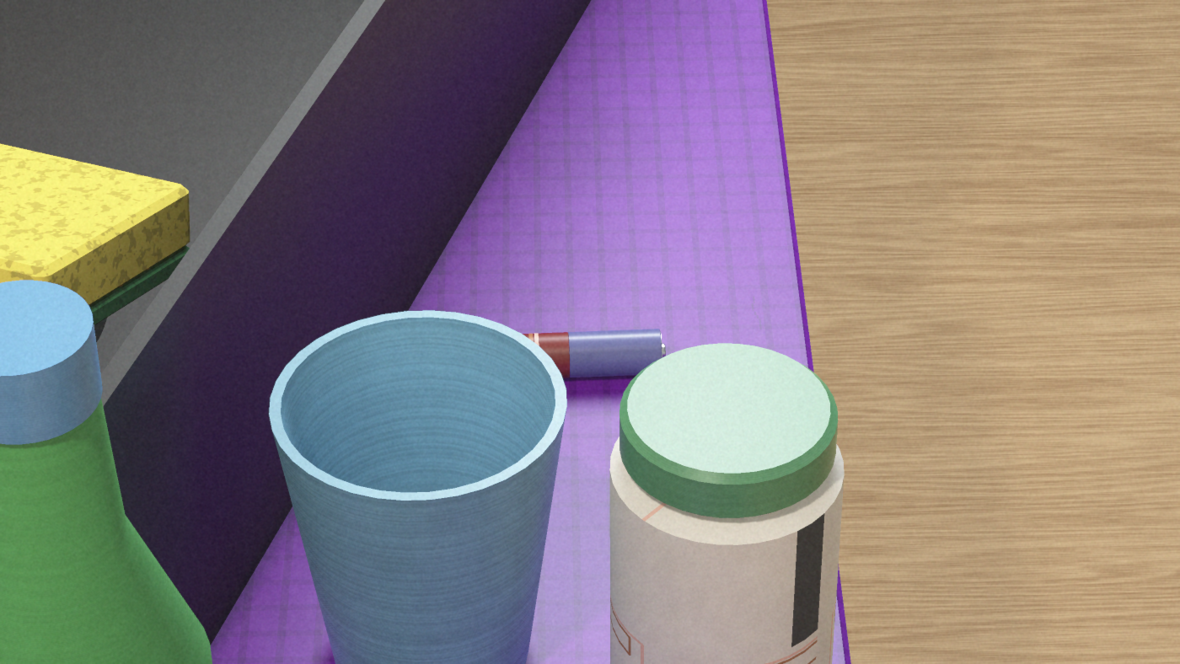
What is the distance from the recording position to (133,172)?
100.1cm

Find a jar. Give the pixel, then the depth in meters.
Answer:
(725, 511), 0.729 meters

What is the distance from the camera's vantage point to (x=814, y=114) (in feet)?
8.327

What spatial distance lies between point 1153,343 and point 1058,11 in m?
0.487

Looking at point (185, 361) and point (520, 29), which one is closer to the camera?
point (185, 361)

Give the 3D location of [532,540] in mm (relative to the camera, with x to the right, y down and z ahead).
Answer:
(-15, 55, 773)

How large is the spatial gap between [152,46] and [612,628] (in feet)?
1.221

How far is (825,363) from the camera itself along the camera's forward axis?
2267mm

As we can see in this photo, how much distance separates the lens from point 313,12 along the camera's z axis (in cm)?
108.1

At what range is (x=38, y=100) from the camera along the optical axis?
3.399 feet

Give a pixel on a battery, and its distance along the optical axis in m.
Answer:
(601,351), 0.908 m

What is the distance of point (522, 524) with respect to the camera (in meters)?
0.762

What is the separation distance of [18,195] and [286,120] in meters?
0.083

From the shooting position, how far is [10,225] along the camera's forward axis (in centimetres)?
81.5

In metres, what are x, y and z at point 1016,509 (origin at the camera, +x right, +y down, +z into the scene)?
(0.312, 0.130, 2.133)

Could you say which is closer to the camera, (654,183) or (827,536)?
(827,536)

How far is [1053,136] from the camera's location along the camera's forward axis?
8.231 ft

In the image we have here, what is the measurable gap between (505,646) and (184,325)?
0.124 metres

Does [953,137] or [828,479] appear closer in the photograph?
[828,479]
